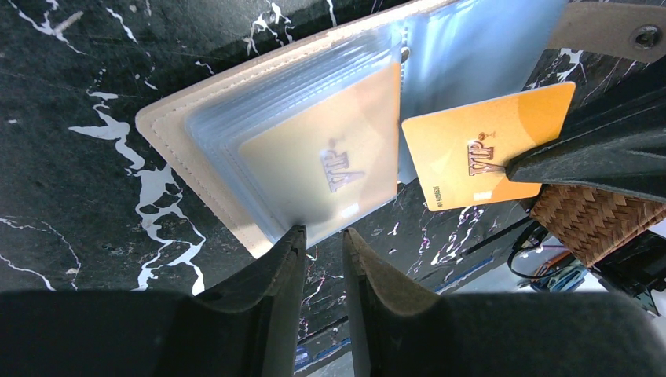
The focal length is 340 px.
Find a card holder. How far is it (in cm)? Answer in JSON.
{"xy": [276, 135], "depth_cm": 10.3}
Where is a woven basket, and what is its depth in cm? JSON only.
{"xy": [593, 217], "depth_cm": 29.7}
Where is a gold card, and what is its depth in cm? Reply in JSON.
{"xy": [466, 139], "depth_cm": 12.9}
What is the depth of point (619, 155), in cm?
12.2
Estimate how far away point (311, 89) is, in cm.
10.0
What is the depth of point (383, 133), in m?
0.126
